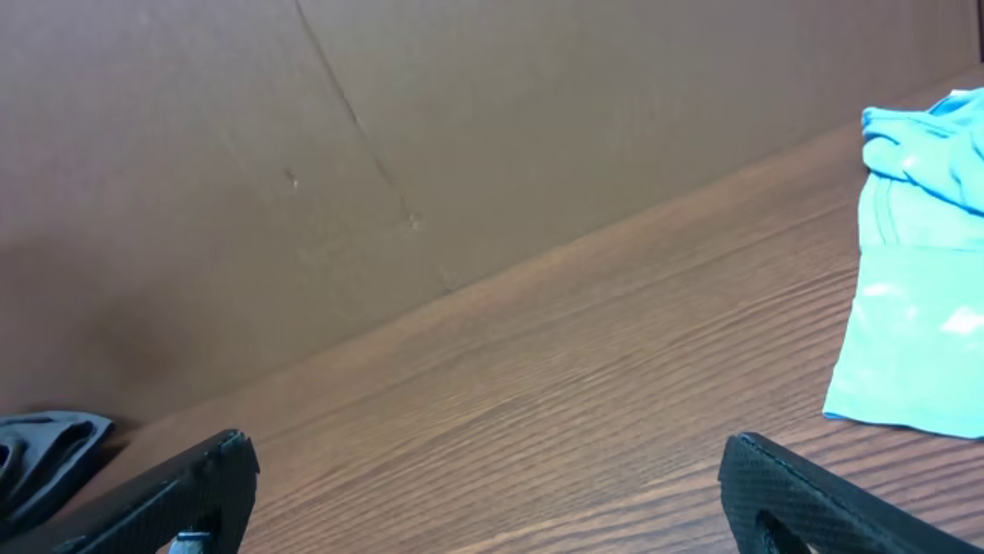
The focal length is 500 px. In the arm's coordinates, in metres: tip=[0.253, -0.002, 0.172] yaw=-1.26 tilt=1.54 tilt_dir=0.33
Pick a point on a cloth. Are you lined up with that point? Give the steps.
Cloth: pixel (907, 382)
Going straight down, the gripper lands: below the image
Gap right in the image: about 0.167 m
Gap up in the image: about 0.150 m
Image right, in the arm's axes = (cos(yaw), sin(yaw)) = (cos(-1.26), sin(-1.26)) = (0.306, -0.952)
Image up, in the arm's axes = (-sin(yaw), cos(yaw)) = (0.952, 0.306)
Move = gap right * image right + gap up * image up = 0.167 * (0.306, -0.952) + 0.150 * (0.952, 0.306) = (0.194, -0.113) m
Target = tip + move = (0.253, -0.002) + (0.194, -0.113) = (0.447, -0.115) m
Distance to move = sqrt(0.194^2 + (-0.113)^2) = 0.225 m
Lined up (within 0.02 m)? 0.225 >= 0.02, so no
